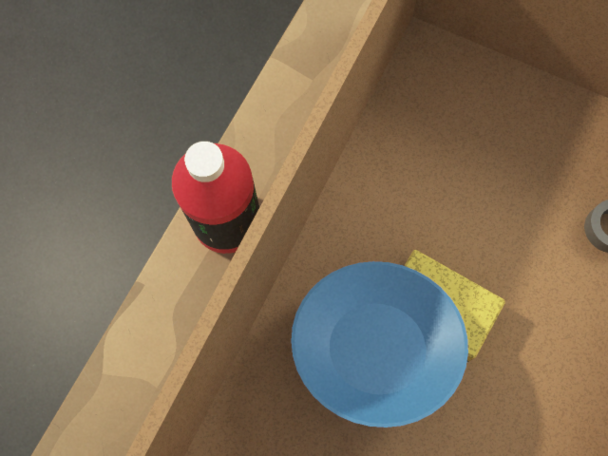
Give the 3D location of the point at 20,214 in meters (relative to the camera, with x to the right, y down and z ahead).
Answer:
(-0.598, -0.029, 1.585)

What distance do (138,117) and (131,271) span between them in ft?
1.135

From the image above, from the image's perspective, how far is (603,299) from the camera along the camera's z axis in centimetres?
72.2

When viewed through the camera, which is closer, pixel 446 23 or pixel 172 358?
pixel 172 358

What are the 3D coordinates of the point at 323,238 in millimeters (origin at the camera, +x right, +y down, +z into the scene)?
(19, 11, 744)

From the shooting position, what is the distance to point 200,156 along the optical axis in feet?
1.967

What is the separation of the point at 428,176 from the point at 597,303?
20.3 centimetres

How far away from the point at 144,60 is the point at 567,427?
129.1cm

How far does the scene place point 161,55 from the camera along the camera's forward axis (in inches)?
66.50

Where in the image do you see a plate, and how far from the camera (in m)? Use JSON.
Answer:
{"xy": [379, 344], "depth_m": 0.669}

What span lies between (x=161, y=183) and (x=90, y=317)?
0.314 metres

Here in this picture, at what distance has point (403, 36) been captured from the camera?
0.808 metres

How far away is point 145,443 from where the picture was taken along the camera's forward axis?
20.83 inches

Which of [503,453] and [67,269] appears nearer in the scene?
[503,453]

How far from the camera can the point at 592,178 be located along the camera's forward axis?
0.758m

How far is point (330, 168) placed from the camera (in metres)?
0.743

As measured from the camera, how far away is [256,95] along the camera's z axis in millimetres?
794
